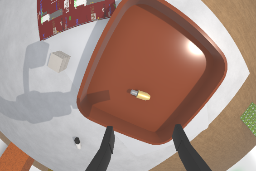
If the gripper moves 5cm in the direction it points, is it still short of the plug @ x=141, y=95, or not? Yes
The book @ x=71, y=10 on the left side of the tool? Yes
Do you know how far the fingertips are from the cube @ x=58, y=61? 19.2cm
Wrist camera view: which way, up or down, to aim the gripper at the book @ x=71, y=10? Up
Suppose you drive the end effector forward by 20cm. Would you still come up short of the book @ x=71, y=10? No
